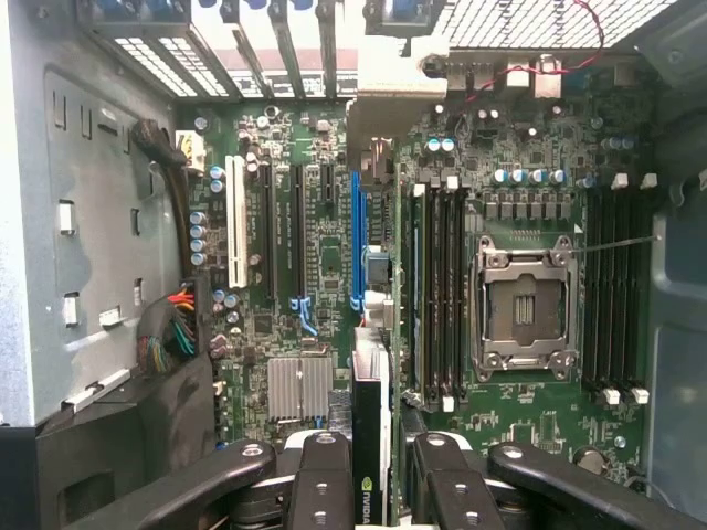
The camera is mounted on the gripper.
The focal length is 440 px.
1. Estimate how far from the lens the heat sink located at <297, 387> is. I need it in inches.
About 11.8 in
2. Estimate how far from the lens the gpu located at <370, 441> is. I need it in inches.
About 4.8 in
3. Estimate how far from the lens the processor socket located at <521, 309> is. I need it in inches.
About 11.9 in
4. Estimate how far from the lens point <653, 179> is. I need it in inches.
About 11.1 in
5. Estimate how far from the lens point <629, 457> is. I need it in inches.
About 12.4 in
